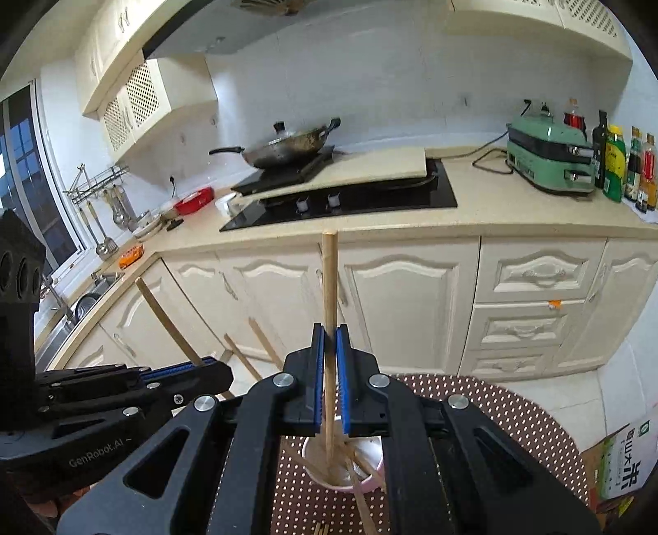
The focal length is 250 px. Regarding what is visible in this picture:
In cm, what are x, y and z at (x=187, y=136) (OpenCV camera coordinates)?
(-80.9, -75.7, 115.6)

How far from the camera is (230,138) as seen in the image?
3.637 ft

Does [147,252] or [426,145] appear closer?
[426,145]

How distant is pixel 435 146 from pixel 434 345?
2.449 feet

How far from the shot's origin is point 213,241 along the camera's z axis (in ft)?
2.53

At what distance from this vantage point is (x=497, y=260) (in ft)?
1.64

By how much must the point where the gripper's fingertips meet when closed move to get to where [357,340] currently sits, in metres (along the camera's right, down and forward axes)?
(0.100, 0.213, 0.724)

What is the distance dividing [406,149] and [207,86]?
98.7 centimetres

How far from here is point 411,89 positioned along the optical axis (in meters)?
0.75

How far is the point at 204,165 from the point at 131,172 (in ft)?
1.80

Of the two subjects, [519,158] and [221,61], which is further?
[221,61]

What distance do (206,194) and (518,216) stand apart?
1439mm

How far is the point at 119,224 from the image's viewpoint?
3.708 feet

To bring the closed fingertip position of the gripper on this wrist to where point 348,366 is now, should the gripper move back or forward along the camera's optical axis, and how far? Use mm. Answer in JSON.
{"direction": "back", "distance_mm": 41}

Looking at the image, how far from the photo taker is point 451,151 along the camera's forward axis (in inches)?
32.39

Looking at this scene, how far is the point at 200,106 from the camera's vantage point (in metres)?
0.93

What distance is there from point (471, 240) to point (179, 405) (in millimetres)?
572

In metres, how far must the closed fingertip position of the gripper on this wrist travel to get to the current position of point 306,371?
0.04

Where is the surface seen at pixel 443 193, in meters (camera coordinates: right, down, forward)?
(0.299, -0.193, 0.592)

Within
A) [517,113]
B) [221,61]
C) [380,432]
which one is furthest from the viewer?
[221,61]

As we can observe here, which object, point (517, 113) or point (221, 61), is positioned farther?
point (221, 61)

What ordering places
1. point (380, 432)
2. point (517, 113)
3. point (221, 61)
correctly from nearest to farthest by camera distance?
1. point (380, 432)
2. point (517, 113)
3. point (221, 61)

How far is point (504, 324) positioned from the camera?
60.3 centimetres

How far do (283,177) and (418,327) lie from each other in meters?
0.60

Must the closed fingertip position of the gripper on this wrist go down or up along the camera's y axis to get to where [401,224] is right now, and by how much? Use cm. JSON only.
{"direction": "up", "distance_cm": 13.0}

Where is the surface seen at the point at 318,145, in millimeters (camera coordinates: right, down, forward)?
(-30, -396, 757)

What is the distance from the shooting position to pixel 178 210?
127.4 centimetres
